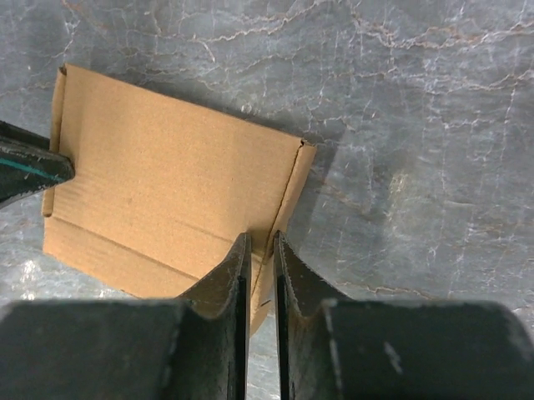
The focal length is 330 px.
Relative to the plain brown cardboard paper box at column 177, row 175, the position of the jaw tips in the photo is lower.
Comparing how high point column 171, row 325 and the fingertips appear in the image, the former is lower.
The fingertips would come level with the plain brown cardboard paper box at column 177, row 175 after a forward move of 0.03 m.
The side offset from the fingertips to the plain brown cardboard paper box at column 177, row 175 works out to 0.04 m left.
